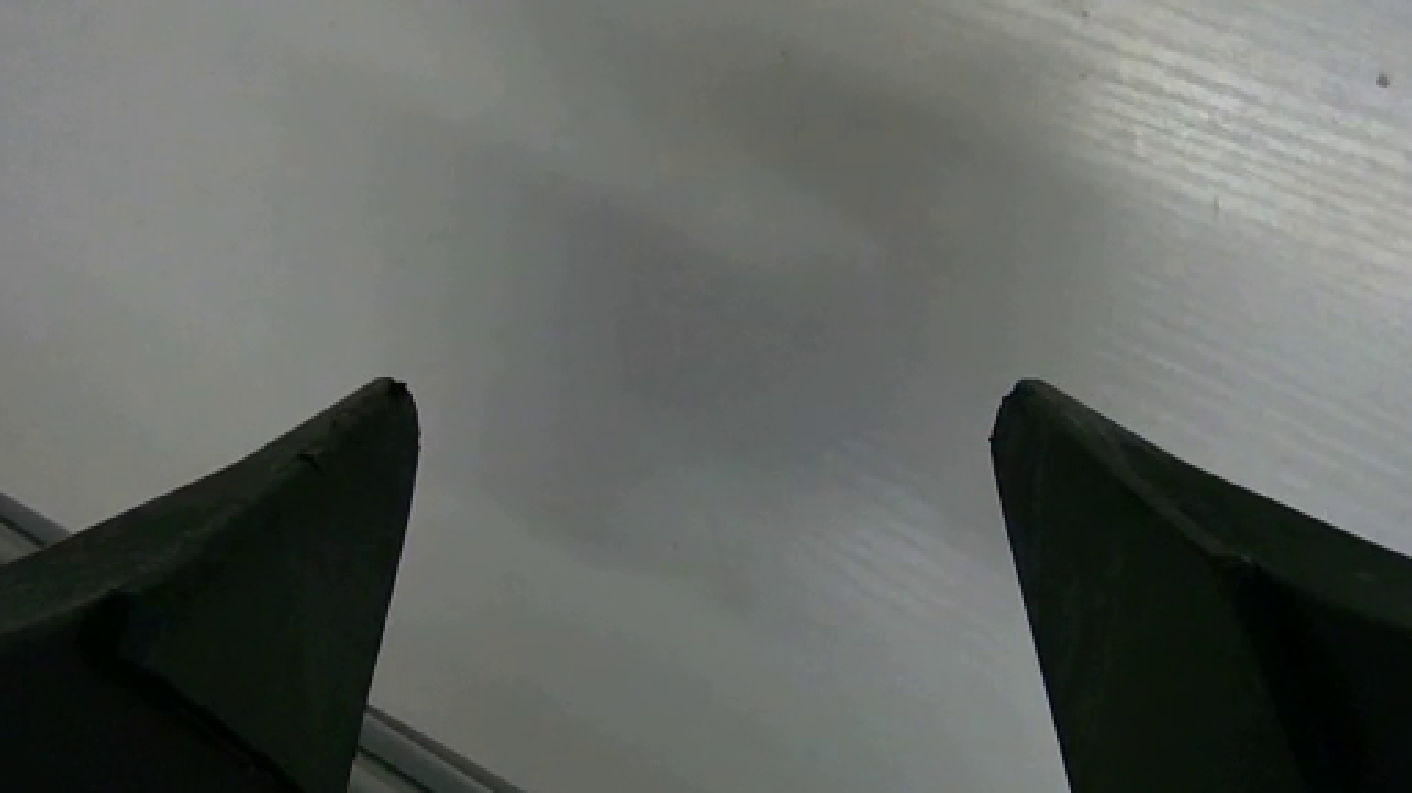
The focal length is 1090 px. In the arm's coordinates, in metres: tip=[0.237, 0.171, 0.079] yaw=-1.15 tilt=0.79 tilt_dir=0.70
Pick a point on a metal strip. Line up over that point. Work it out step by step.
Metal strip: pixel (458, 786)
Spot straight below the gripper: (825, 296)
Error right in the picture: about -0.097 m
Error up in the picture: about -0.134 m
Picture right, in the arm's axes = (cos(yaw), sin(yaw)) = (cos(-1.15), sin(-1.15)) = (0.408, -0.913)
Picture up, in the arm's axes = (-sin(yaw), cos(yaw)) = (0.913, 0.408)
Move = error right * picture right + error up * picture up = -0.097 * (0.408, -0.913) + (-0.134) * (0.913, 0.408) = (-0.162, 0.034) m
New position = tip + move = (0.237, 0.171) + (-0.162, 0.034) = (0.075, 0.205) m
Distance to move = sqrt((-0.162)^2 + 0.034^2) = 0.166 m
Lined up to begin with (within 0.02 m)? 0.166 >= 0.02, so no
